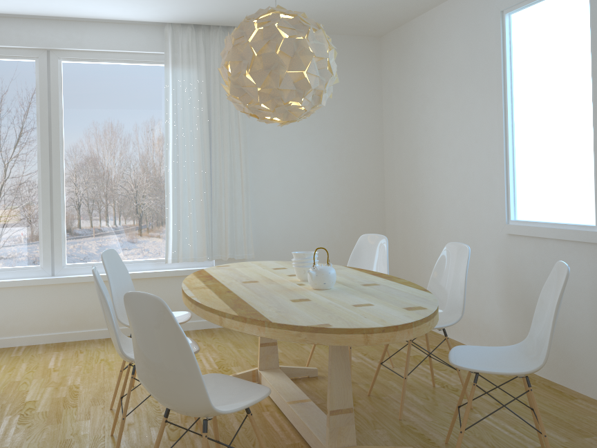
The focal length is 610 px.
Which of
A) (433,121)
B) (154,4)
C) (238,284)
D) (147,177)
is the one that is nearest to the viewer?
(238,284)

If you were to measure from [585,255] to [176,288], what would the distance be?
3339mm

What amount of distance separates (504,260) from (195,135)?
2763 millimetres

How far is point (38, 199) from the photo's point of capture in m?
5.13

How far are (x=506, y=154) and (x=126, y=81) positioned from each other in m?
3.24

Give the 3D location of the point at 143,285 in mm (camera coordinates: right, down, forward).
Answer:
(-1349, 535, 5354)

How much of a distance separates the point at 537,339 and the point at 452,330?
2.19 metres

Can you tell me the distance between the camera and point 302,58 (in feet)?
9.84

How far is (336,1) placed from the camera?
4.70 m

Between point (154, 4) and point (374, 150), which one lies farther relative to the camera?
point (374, 150)

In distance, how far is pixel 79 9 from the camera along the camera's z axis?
4740mm

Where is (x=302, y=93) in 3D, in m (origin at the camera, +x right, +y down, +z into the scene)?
(0.02, -0.66, 3.06)

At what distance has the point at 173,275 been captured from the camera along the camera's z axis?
5.38 metres

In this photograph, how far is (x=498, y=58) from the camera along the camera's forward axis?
4130mm

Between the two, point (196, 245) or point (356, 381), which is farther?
point (196, 245)

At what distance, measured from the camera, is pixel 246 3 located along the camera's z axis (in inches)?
185

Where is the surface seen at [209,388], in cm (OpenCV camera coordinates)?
(-36, 66, 249)

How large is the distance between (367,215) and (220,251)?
1.49 metres

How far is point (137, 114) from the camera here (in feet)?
17.5

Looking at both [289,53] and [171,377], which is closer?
[171,377]

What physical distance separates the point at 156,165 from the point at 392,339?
3.62m

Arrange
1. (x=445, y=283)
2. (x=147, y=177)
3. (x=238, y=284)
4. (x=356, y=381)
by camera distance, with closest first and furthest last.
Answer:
(x=238, y=284)
(x=445, y=283)
(x=356, y=381)
(x=147, y=177)

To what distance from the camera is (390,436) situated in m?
3.12
